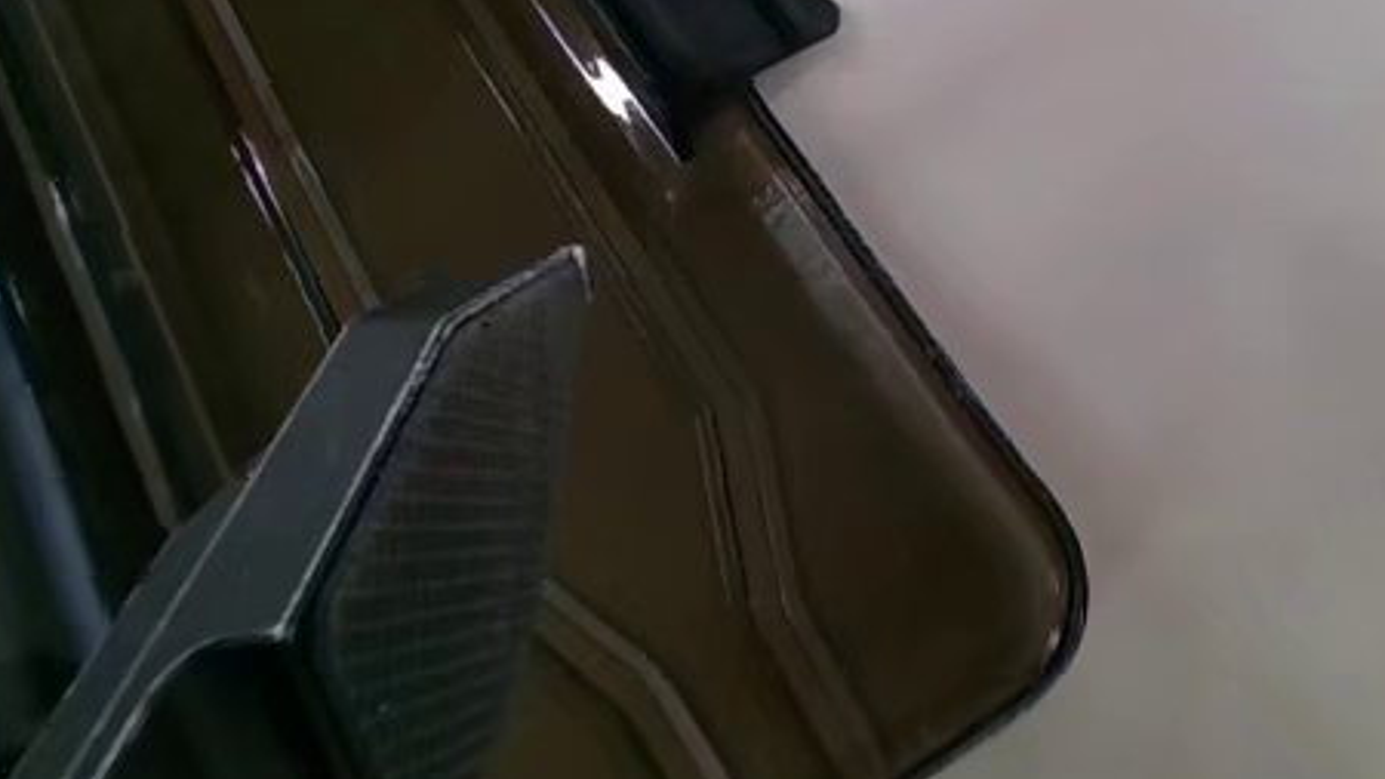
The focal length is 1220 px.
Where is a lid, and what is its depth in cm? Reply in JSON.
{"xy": [312, 60], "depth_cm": 17.7}
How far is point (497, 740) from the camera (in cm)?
7.8
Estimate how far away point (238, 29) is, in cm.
18.0
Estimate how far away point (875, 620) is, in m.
0.136
